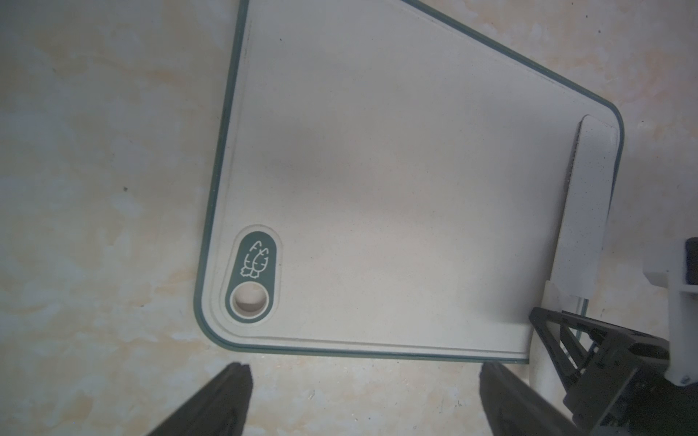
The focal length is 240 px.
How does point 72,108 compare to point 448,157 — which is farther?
point 448,157

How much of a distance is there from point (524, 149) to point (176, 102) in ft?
0.998

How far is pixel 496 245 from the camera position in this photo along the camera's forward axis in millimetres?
247

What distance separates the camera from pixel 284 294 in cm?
19.3

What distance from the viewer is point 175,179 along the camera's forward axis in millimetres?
168

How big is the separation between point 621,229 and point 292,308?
1.316 feet

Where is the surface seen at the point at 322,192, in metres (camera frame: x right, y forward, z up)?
(-0.024, 0.195, 0.023)

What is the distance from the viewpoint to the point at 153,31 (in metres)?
0.158

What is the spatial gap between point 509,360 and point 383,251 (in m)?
0.191

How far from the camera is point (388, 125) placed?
205 mm

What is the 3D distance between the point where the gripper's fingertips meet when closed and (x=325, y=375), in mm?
135

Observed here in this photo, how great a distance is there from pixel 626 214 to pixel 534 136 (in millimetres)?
179

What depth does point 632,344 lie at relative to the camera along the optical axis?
16.7cm

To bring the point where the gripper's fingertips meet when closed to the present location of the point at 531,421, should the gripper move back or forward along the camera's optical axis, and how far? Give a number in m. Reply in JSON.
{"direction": "back", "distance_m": 0.033}

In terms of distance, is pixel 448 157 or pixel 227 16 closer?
pixel 227 16

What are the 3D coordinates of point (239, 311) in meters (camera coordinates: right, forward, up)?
(-0.085, 0.184, -0.062)

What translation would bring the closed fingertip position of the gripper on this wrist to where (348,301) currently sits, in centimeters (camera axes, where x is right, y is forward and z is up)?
(-0.4, 11.2, -1.1)

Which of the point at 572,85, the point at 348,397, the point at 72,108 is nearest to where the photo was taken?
the point at 72,108

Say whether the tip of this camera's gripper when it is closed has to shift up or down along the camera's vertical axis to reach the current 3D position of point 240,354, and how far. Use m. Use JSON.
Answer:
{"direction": "down", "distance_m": 0.044}

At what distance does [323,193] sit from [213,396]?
142 millimetres

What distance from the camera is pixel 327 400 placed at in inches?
8.30

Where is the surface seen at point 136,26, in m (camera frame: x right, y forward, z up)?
(-0.138, 0.155, 0.118)

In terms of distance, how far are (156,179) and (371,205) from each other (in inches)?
6.10

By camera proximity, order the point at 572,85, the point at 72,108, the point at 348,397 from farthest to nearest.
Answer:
the point at 572,85 → the point at 348,397 → the point at 72,108

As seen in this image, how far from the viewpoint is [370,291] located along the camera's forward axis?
0.212 metres

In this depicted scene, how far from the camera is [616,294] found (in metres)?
0.310

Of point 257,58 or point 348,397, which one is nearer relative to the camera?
point 257,58
